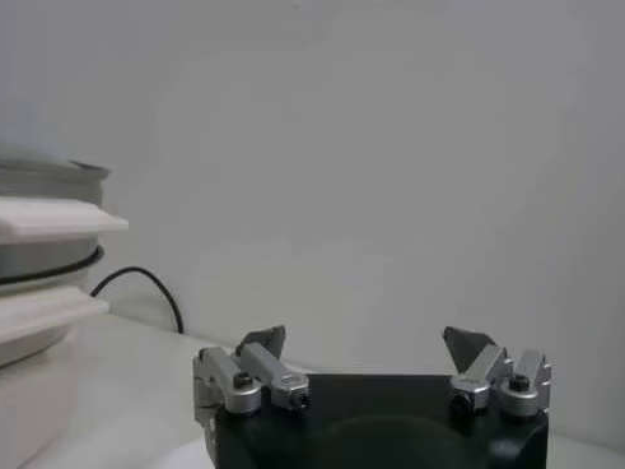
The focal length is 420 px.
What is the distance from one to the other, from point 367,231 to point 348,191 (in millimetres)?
56

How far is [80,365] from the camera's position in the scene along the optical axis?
1.589 ft

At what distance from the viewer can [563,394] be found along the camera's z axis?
0.48 metres

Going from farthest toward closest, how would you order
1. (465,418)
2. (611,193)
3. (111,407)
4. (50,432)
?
(611,193) → (111,407) → (50,432) → (465,418)

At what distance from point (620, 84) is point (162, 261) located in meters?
0.62

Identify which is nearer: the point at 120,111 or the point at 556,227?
the point at 556,227

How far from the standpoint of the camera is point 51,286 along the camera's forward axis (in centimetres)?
29.3

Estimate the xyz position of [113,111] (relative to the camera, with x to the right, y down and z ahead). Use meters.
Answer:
(-0.288, -0.179, 0.640)

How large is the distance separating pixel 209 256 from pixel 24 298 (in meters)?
0.34

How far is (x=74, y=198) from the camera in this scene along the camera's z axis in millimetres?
297

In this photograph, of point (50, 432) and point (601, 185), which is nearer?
point (50, 432)

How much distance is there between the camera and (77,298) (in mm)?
294

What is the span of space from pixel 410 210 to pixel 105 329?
0.44m

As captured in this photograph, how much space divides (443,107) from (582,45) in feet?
0.53

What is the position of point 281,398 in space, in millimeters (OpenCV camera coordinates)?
(-10, 55, 143)

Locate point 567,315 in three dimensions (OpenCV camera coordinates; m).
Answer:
(0.299, 0.095, 0.469)

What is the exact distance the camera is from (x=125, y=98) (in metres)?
0.63

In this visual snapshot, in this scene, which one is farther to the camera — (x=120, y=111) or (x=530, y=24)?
(x=120, y=111)

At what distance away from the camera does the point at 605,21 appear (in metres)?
0.44

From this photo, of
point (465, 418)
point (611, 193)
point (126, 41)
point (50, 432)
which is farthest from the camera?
point (126, 41)

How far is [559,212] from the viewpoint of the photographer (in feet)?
1.52

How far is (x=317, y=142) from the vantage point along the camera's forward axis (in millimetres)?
549

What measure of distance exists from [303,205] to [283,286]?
11.2 cm
